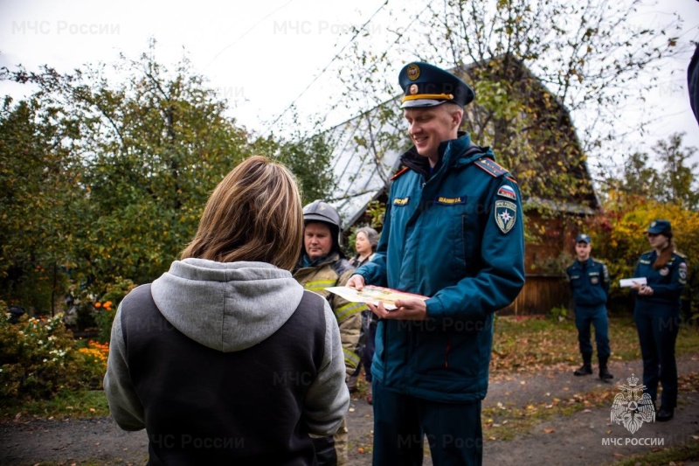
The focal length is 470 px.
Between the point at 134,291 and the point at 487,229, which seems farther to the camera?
the point at 487,229

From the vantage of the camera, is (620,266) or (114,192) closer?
(114,192)

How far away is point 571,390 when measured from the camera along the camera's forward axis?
7.30 meters

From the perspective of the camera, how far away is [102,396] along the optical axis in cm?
584

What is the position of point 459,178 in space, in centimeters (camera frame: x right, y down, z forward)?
(58, -29, 249)

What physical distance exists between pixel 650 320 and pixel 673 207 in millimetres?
10704

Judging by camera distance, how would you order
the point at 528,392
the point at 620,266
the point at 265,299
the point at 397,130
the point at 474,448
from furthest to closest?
the point at 620,266 > the point at 397,130 > the point at 528,392 > the point at 474,448 > the point at 265,299

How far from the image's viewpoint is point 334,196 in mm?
12461

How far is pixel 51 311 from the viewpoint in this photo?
1030 centimetres

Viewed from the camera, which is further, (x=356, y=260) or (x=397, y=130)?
(x=397, y=130)

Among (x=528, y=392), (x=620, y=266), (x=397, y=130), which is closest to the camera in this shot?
(x=528, y=392)

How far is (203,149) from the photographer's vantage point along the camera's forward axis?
858cm

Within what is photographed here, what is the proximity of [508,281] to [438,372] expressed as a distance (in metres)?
0.56

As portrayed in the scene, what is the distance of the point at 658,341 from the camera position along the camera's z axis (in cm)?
584

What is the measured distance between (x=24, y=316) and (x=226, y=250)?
577 cm

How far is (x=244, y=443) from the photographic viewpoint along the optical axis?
58.1 inches

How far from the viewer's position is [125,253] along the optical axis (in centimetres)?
808

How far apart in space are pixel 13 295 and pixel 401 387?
9.48 meters

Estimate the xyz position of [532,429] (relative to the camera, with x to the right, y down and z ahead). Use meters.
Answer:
(2.13, 2.29, 5.50)

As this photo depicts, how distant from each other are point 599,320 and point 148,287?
807 cm

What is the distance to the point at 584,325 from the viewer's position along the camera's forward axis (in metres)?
8.17

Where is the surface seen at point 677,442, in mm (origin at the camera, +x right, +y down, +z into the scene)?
(3446, 2202, 4961)

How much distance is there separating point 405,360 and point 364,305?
1.61 ft
